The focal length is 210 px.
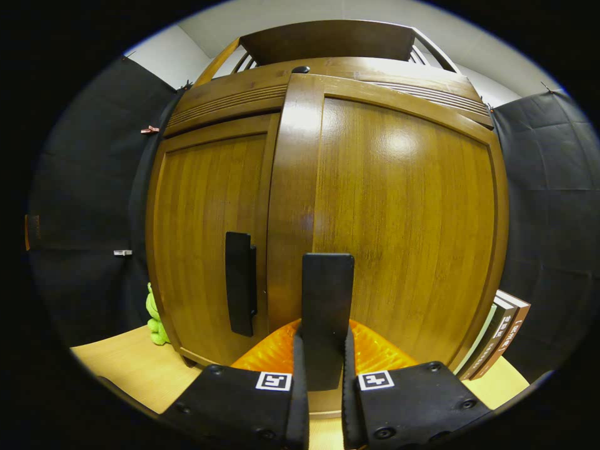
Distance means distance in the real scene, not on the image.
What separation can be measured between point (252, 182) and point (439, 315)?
23.5 centimetres

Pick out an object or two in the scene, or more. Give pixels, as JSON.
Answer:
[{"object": "green toy", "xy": [154, 315]}]

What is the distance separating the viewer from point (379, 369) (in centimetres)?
6.8

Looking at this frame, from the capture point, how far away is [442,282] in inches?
5.72

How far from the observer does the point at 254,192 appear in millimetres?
174

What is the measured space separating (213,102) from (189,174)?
104 mm

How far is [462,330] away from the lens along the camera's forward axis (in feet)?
0.469

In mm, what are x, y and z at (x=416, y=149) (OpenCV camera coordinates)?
(99, -76, 142)

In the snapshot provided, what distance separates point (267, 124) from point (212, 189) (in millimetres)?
88

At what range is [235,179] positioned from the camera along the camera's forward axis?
0.580 ft

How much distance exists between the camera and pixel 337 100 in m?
0.142

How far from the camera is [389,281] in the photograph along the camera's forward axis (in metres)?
0.148

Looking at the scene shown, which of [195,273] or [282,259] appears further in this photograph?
[195,273]

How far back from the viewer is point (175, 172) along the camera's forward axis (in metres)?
0.193

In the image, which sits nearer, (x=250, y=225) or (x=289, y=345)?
(x=289, y=345)

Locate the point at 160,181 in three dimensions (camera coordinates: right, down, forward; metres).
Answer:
(-0.170, -0.060, 0.197)

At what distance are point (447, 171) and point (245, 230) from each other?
0.638 ft
